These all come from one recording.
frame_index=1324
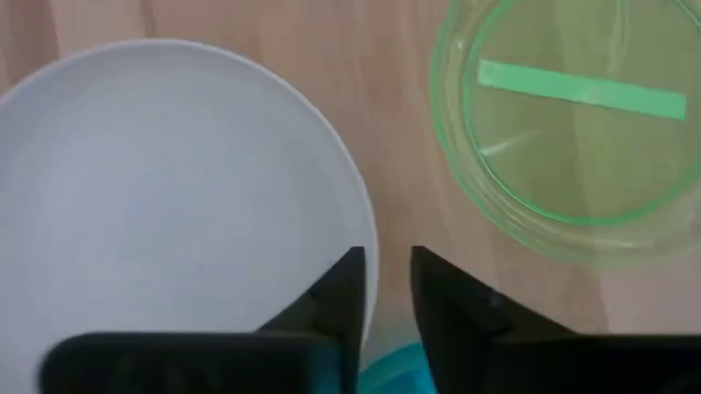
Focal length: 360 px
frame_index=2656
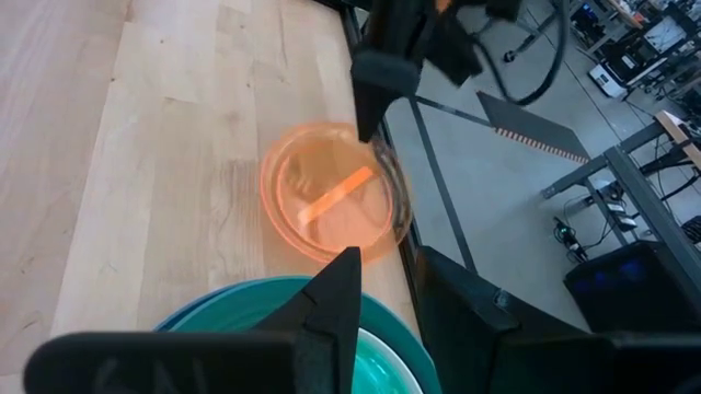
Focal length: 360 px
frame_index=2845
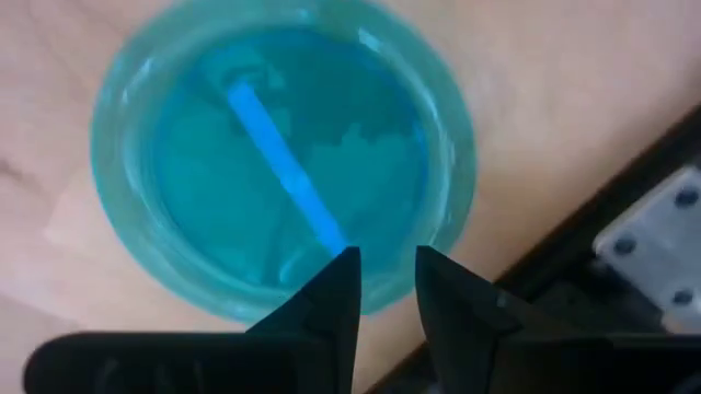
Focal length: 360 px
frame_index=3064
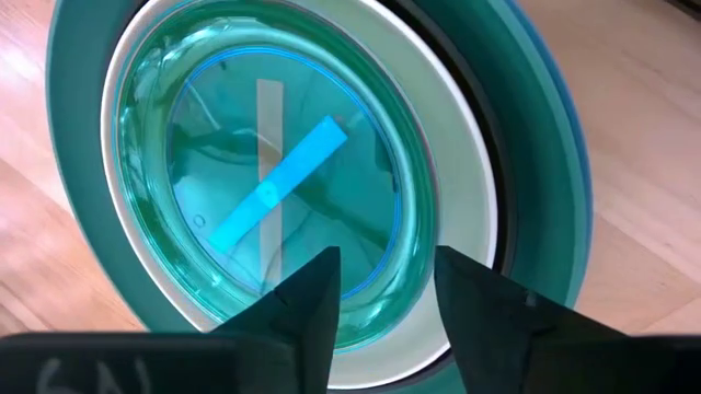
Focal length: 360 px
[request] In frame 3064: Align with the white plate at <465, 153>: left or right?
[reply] Right.
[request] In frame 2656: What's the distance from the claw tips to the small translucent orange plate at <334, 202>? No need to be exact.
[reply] 287 mm.
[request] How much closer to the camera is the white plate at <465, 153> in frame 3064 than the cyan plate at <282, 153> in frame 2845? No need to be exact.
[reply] 48 mm.
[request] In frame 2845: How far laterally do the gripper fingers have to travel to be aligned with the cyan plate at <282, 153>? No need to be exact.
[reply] 42 mm left.
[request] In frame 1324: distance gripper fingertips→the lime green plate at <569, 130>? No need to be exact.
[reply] 116 mm.
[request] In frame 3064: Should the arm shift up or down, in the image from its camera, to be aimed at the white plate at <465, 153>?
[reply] Up.
